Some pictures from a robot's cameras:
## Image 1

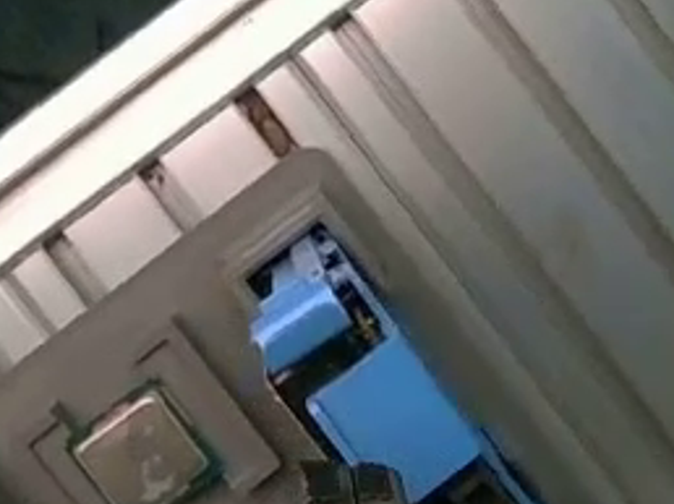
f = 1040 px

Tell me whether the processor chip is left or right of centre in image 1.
left
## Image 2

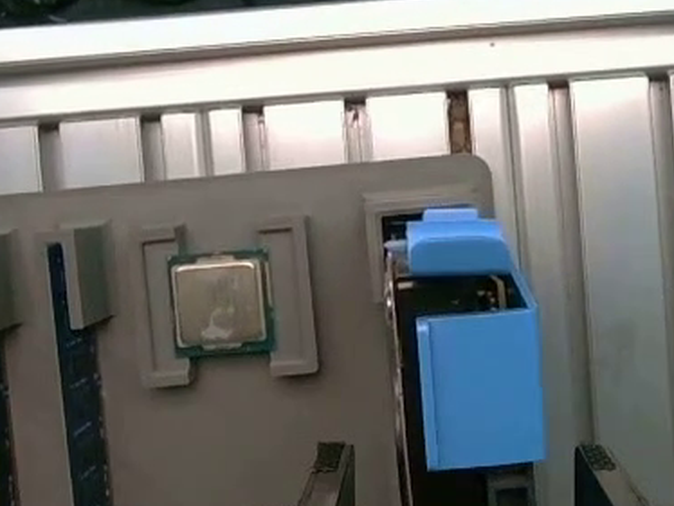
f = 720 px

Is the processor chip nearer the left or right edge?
left
